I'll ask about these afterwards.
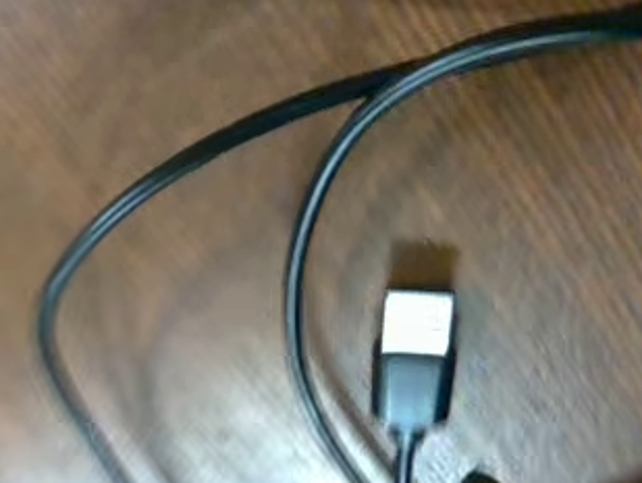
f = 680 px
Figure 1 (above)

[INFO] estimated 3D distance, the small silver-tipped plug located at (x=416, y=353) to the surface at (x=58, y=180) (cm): 8
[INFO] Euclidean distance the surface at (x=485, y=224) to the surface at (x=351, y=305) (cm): 3
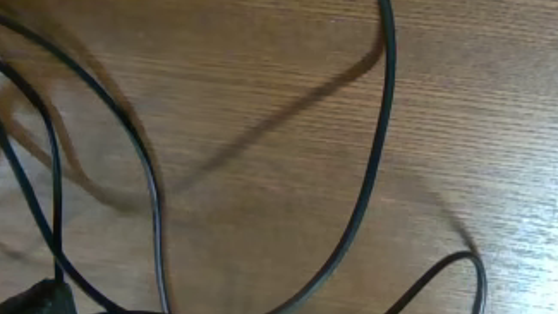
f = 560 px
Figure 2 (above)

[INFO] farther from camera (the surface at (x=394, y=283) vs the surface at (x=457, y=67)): surface at (x=394, y=283)
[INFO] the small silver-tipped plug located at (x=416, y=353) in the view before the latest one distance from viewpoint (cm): 12
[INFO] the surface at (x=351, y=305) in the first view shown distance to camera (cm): 13
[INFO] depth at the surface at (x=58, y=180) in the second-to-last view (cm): 13
